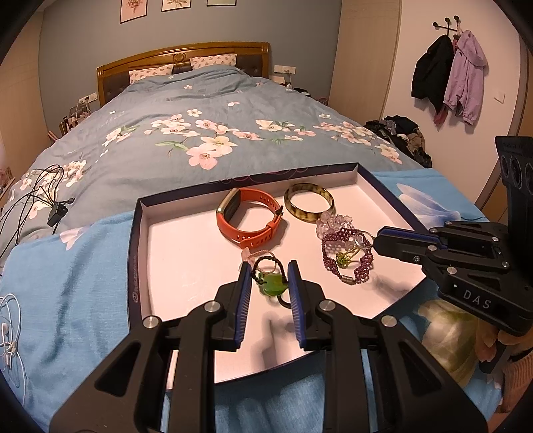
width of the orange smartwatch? Around 6.2 centimetres.
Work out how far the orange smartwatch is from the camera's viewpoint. Around 18.2 centimetres.
